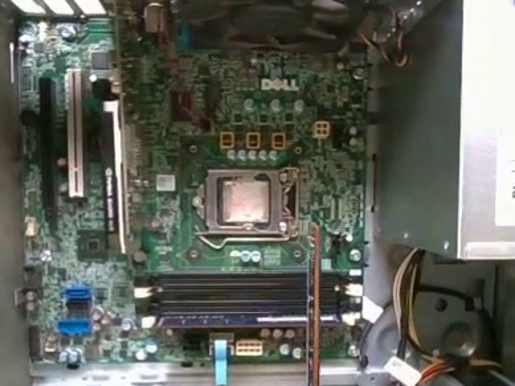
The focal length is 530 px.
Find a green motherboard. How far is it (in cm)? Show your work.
Pixel: (237, 151)
Opposite edges: (24, 189), (364, 189)
Size in the image = 364 − 24 = 340 px
Actual size ≈ 24.3 cm
Depth = focal length × actual size / size in the image = 530 × 24.3 / 340 = 37.9 cm
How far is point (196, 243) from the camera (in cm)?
38.0
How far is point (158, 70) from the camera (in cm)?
36.7
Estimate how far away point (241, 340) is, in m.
0.379
